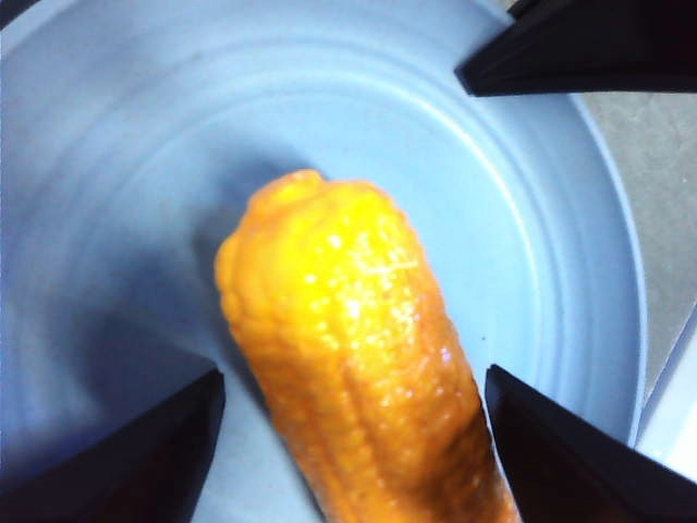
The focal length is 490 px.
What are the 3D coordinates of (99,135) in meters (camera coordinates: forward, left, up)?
(0.117, 0.060, 0.030)

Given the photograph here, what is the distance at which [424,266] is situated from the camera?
0.364 feet

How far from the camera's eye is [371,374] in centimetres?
9.8

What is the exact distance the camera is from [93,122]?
11.5 cm

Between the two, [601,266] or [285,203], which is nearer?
[285,203]

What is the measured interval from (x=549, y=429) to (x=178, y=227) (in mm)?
99

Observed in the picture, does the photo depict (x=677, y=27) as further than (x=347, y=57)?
No

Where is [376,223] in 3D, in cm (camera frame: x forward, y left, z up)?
(10.1, -0.4, 0.8)

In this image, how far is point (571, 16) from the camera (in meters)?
0.123

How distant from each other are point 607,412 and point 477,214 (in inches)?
3.80

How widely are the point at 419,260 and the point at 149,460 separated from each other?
65mm

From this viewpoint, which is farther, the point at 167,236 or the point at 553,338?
the point at 553,338

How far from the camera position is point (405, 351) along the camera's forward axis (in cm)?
10.1

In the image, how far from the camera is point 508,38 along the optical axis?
0.143 metres

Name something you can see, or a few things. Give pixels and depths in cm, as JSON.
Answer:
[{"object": "corn", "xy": [354, 359], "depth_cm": 9.7}]

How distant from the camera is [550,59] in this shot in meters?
0.135

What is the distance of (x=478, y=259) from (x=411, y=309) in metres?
0.082

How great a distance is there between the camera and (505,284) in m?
0.183
